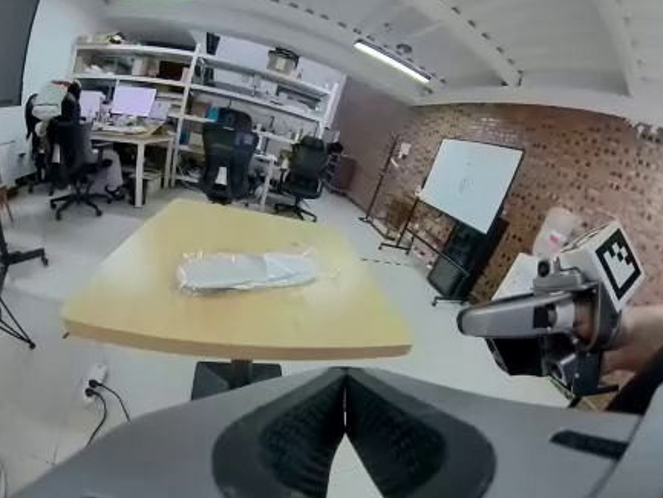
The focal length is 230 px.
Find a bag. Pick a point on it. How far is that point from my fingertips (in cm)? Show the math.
Where the fingertips would meet: pixel (356, 362), depth: about 11.0 cm
Bag: pixel (245, 273), depth: about 40.1 cm
Forward = object depth - fingertip depth = 40.1 - 11.0 = 29.1 cm
Right of the fingertips: about -18.1 cm
Down from the fingertips: about -2.3 cm
Distance = sqrt(forward^2 + right^2 + down^2) = sqrt(29.1^2 + (-18.1)^2 + (-2.3)^2) = 34.3 cm
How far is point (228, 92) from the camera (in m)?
2.376
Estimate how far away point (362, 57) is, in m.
2.956
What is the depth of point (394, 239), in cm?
361.2
